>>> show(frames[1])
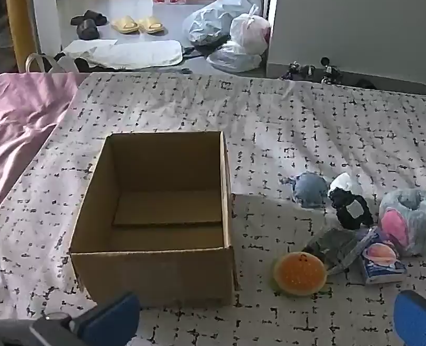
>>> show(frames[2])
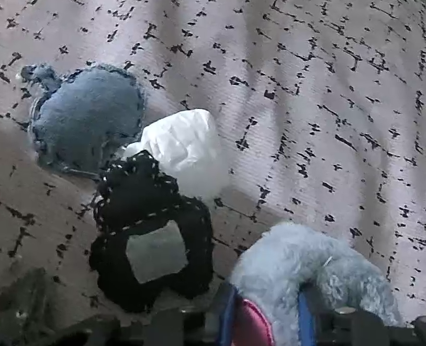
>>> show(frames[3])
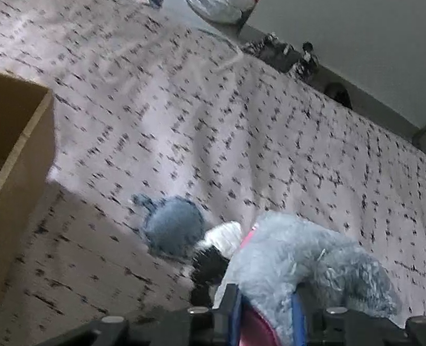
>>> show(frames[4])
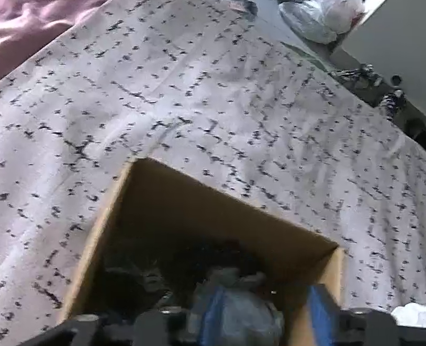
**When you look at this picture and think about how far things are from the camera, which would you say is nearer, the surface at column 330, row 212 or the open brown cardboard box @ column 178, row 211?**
the open brown cardboard box @ column 178, row 211

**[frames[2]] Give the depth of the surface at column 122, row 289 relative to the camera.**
150 mm

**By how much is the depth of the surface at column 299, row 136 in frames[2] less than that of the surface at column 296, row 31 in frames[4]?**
1174 mm

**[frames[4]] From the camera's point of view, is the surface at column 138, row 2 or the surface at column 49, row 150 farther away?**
the surface at column 138, row 2

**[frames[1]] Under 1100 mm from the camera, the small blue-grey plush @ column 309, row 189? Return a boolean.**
true

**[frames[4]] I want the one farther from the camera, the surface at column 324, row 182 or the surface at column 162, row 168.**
the surface at column 324, row 182

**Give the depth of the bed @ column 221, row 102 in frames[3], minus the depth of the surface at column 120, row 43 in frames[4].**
78 mm

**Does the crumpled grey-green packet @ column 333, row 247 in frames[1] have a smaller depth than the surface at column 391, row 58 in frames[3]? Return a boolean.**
true

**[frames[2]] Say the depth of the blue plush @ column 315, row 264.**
142 mm

